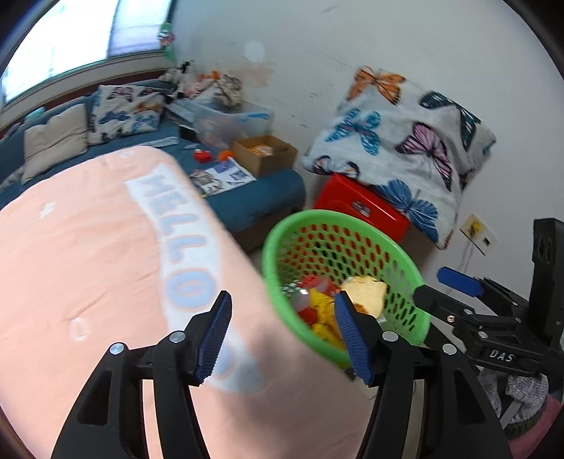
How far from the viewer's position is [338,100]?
773mm

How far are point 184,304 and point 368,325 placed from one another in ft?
0.59

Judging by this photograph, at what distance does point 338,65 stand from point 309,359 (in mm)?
1019

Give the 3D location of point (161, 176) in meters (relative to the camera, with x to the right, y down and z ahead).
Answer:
(-0.217, -0.117, 0.339)

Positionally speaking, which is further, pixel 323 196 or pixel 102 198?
pixel 323 196

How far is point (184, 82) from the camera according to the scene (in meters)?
1.21

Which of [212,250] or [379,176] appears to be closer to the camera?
[212,250]

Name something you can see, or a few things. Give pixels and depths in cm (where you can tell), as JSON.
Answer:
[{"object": "yellow wrapper", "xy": [324, 307], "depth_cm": 25.3}, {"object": "green perforated basket", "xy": [317, 214], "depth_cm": 36.0}, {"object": "pink quilt", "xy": [88, 265]}]

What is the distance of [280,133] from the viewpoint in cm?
106.8

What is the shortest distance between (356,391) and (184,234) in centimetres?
27.2

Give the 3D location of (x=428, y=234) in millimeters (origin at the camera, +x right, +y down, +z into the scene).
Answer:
(418, -18, 514)

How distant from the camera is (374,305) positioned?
333mm

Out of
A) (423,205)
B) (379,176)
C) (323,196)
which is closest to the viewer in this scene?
(423,205)

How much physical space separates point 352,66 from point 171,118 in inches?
54.38

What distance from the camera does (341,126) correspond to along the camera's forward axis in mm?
668

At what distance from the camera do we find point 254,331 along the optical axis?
7.77 inches

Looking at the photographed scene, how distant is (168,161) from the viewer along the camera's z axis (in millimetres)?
383

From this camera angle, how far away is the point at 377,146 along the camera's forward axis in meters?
0.58
